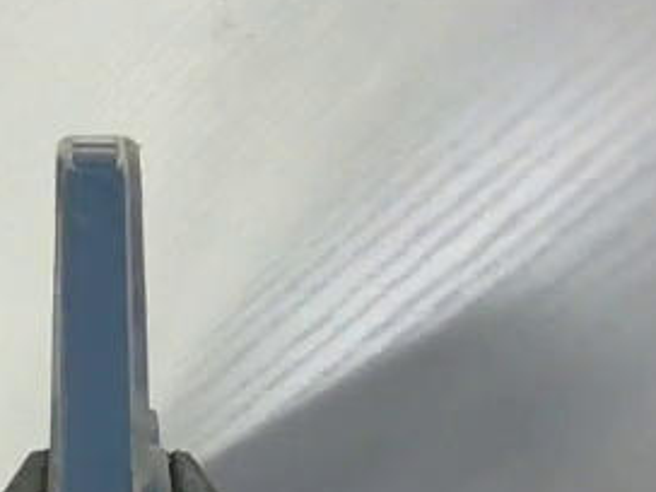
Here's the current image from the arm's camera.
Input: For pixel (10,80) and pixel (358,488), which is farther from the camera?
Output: Pixel (10,80).
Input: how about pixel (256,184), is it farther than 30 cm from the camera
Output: No.
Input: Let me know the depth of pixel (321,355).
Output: About 22.9 cm.
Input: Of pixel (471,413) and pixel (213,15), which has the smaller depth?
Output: Pixel (471,413).
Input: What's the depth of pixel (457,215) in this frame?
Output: About 22.0 cm.
